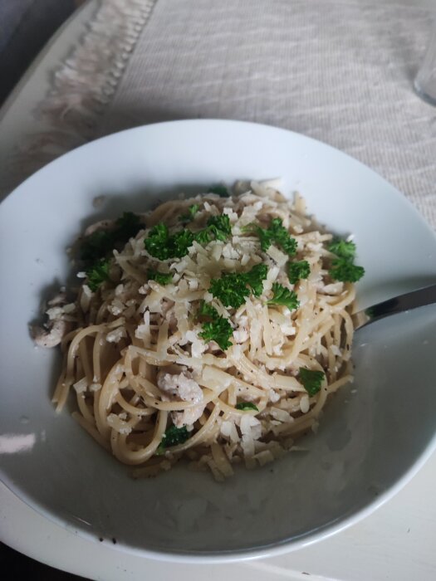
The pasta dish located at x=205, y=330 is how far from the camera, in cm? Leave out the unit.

34.7

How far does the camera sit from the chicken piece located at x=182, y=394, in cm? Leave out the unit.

35.0

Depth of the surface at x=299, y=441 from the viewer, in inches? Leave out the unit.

14.3

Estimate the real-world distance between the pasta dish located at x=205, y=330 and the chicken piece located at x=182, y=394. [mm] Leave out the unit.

33

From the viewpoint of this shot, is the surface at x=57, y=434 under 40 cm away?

Yes

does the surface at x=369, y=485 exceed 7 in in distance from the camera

Yes

